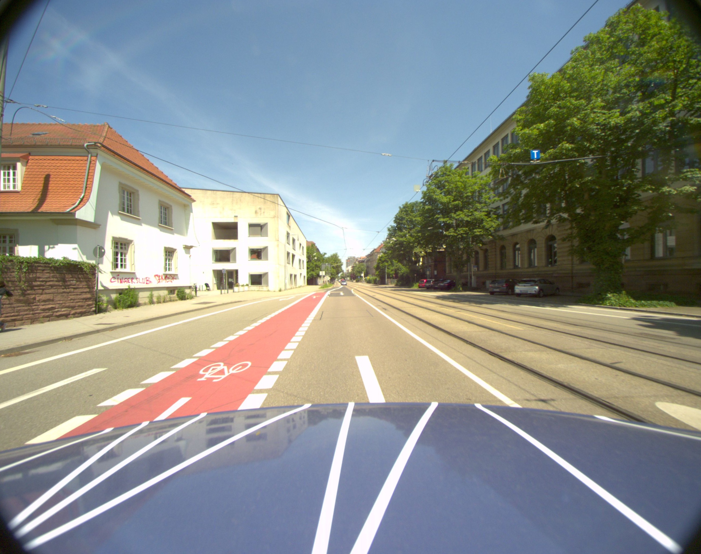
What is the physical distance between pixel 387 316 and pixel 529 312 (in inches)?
269

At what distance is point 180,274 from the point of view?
18709 mm

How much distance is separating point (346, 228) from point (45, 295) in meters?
17.3

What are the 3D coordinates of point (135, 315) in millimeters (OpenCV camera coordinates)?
(-10591, 1741, 12074)

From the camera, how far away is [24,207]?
1101cm

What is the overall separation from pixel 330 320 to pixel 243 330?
3.32 metres

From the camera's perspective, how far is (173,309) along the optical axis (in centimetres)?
1441

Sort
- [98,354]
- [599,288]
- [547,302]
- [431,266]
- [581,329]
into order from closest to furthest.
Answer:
[98,354] < [581,329] < [599,288] < [547,302] < [431,266]

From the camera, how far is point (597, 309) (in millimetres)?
12479

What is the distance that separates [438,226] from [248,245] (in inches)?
1005

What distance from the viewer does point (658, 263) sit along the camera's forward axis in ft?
50.5

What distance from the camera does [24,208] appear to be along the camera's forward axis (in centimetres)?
1100

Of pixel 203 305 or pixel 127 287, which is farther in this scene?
pixel 203 305

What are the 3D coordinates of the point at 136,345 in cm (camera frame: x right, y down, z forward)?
(-613, 186, 701)

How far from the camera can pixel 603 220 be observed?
1232 centimetres

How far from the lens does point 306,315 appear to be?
38.0ft

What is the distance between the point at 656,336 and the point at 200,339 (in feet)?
42.3

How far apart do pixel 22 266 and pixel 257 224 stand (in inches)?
1058

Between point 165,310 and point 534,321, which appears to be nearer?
point 534,321

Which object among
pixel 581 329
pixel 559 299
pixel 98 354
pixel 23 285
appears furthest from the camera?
pixel 559 299

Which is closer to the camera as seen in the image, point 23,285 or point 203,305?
point 23,285

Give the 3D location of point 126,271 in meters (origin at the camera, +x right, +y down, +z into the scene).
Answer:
(-12.86, -0.47, 14.08)

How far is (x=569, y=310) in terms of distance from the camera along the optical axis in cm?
1234
